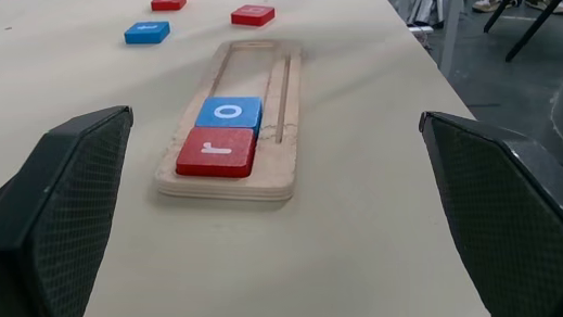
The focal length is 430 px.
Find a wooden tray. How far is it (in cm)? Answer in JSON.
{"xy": [250, 67], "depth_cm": 27.7}
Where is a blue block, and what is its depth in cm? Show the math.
Position in the image: (143, 32)
Opposite edges: (125, 33), (168, 33)
Apparent size = 168 - 125 = 43 px
Real size ≈ 3.5 cm
Depth = focal length · real size / apparent size = 430 · 3.5 / 43 = 35.0 cm
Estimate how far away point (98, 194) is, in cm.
7.9
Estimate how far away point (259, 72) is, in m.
0.269
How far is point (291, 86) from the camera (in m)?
0.244
